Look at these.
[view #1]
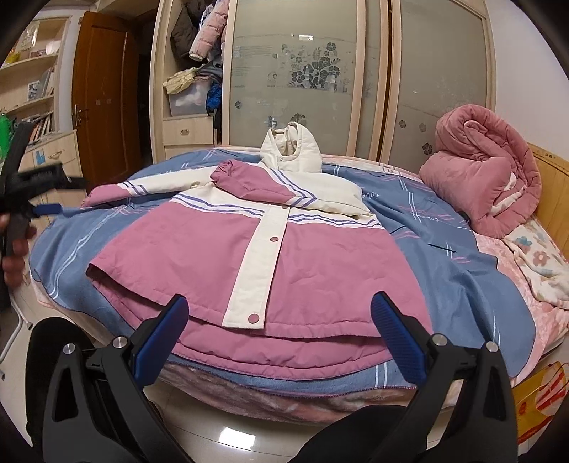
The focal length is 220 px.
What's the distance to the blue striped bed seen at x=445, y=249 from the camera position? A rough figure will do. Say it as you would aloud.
forty-two centimetres

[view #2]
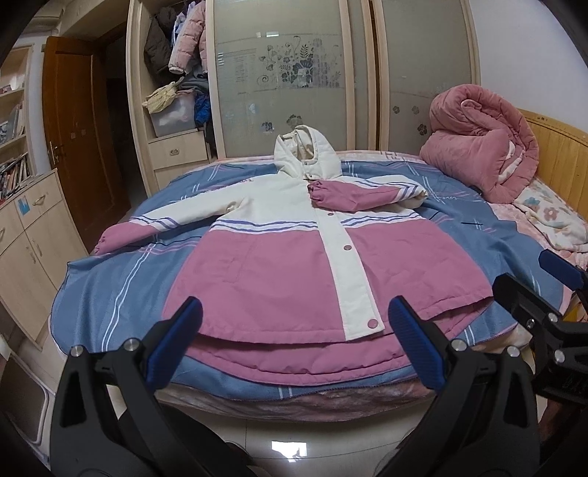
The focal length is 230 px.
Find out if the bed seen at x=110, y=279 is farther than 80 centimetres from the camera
no

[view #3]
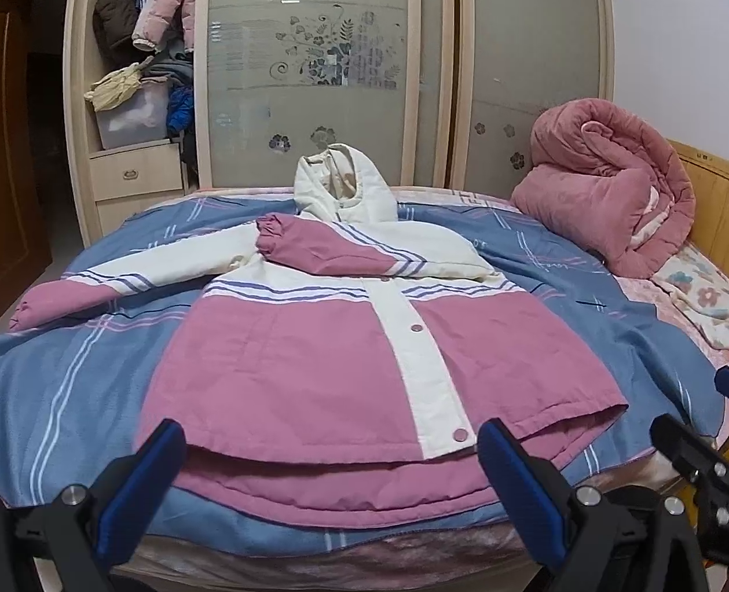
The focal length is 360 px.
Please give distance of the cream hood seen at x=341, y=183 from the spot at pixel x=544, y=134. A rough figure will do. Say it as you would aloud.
seventy-eight centimetres

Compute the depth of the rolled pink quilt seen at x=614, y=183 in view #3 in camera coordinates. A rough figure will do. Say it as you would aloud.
eighty-five centimetres

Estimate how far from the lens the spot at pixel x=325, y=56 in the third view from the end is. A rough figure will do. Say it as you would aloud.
ninety-four centimetres

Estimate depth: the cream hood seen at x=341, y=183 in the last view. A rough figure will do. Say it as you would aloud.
eighty-seven centimetres

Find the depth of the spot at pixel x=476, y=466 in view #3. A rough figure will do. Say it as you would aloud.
thirty-two centimetres

